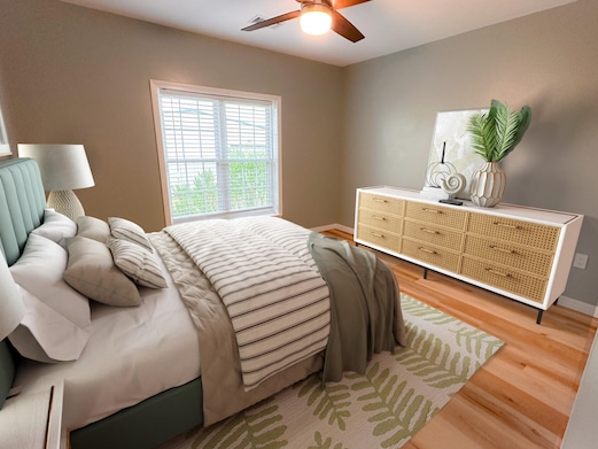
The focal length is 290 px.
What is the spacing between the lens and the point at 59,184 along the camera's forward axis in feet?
7.21

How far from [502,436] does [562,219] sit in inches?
61.6

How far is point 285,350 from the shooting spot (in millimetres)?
1380

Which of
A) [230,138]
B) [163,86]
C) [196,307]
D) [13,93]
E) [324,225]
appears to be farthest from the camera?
[324,225]

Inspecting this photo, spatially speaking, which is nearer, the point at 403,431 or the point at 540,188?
the point at 403,431

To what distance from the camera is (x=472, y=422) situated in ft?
4.62

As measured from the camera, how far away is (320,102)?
12.8 ft

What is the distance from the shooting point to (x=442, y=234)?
2629 millimetres

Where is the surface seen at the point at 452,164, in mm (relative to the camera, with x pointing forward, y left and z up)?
(2880, -1574, 611)

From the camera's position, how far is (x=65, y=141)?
101 inches

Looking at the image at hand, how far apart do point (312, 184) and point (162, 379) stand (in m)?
3.29

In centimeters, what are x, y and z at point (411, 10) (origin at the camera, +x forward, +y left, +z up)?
(227, -91, 172)

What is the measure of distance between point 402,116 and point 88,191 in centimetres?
334

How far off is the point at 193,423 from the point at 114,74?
2.83m

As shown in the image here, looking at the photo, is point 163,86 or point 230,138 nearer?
point 163,86

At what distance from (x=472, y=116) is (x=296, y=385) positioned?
2655 millimetres

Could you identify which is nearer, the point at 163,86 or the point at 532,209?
the point at 532,209

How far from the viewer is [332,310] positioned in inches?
60.2

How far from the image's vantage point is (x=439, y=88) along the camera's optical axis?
2.94 m

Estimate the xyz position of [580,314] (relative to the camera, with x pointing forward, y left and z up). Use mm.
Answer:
(2260, -2284, -723)

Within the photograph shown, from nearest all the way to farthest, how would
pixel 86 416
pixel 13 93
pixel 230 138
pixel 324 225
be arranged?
pixel 86 416 → pixel 13 93 → pixel 230 138 → pixel 324 225

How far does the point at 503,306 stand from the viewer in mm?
2369

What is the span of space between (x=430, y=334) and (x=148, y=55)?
133 inches
